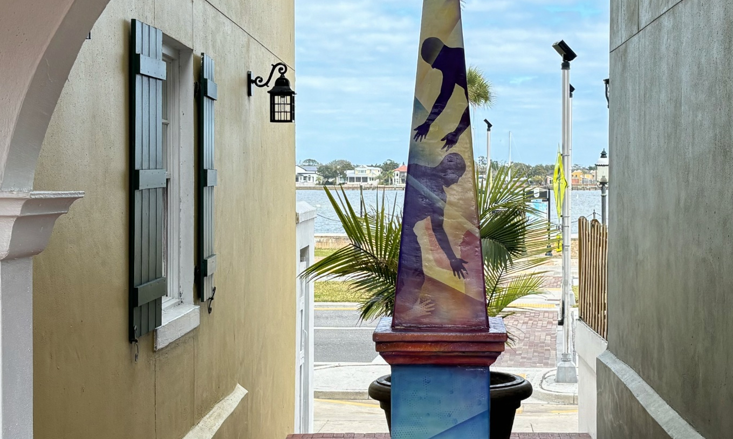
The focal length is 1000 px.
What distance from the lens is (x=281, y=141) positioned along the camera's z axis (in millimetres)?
10870

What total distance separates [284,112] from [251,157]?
675 mm

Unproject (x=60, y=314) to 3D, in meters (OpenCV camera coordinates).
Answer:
(-1.31, 0.41, 4.44)

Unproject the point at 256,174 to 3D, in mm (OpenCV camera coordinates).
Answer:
(-999, -412, 9270)

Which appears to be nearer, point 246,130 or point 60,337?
point 60,337

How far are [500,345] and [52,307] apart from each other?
6.19ft

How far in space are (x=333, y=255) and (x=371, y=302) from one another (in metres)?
0.46

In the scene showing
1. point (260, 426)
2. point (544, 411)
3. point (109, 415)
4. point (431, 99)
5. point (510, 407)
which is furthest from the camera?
point (544, 411)

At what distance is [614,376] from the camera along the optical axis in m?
9.21

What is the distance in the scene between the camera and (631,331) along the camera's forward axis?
889 centimetres

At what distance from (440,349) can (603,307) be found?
7.21m

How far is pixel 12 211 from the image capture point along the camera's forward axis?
264cm

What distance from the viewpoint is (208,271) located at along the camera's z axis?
6.95 metres

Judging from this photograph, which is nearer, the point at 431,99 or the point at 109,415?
the point at 431,99

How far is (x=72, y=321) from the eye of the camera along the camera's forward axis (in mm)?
4589

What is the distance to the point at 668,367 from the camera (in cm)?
744

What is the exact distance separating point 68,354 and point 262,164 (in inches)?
206

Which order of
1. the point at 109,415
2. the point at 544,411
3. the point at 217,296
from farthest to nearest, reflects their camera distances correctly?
the point at 544,411 → the point at 217,296 → the point at 109,415

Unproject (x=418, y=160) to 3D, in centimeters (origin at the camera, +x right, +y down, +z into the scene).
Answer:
(22, -25, 417)

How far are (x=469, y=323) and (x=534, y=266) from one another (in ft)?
10.9

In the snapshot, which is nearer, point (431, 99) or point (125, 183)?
point (431, 99)

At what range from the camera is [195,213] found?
22.3ft

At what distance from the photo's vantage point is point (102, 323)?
4996 millimetres
